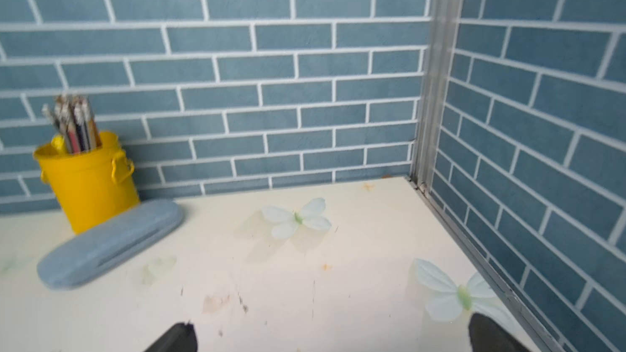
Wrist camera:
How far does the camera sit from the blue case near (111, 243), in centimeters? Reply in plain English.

The blue case near (111, 243) lies at roughly 35 cm from the camera.

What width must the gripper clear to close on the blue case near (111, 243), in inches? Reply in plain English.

Width-wise, the blue case near (111, 243) comes in at 2 in.

